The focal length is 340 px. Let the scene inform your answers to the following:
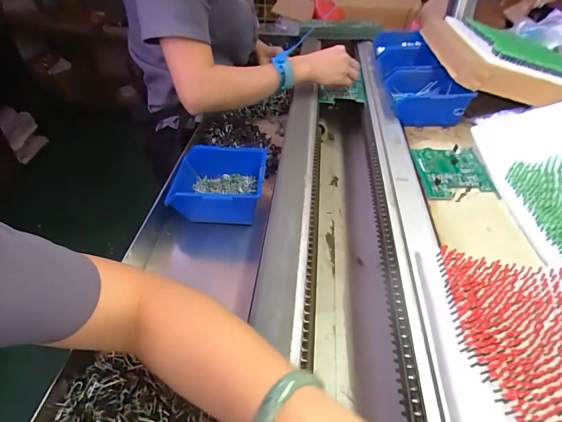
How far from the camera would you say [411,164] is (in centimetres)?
52.7

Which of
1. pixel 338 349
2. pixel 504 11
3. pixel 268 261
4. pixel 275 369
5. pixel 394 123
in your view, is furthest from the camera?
pixel 504 11

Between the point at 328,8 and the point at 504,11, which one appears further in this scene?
the point at 504,11

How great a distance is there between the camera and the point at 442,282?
13.73 inches

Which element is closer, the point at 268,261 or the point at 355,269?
the point at 268,261

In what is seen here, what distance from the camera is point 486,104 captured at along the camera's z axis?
0.604 meters

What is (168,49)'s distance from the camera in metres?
0.521

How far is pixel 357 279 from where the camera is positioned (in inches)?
19.53

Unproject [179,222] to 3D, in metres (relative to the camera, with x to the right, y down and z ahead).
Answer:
(-0.147, 0.017, 0.486)

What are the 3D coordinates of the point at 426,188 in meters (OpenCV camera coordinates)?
(0.204, -0.031, 0.501)

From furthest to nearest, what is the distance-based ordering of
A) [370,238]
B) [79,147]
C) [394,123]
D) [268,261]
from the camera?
1. [79,147]
2. [394,123]
3. [370,238]
4. [268,261]

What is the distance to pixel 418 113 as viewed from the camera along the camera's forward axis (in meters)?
0.612

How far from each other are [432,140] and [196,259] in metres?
0.437

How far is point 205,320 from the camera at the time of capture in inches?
9.87

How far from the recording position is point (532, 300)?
1.146 feet

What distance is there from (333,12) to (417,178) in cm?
80.2

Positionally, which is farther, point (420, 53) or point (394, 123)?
point (420, 53)

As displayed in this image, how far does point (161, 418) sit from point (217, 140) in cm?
43.5

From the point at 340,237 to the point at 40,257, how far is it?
417 mm

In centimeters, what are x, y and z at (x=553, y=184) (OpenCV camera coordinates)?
(35.0, -3.4, 47.0)

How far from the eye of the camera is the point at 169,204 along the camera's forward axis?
1.508ft

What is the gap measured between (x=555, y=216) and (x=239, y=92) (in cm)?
44.4

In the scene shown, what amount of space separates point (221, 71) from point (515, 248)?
1.497 feet
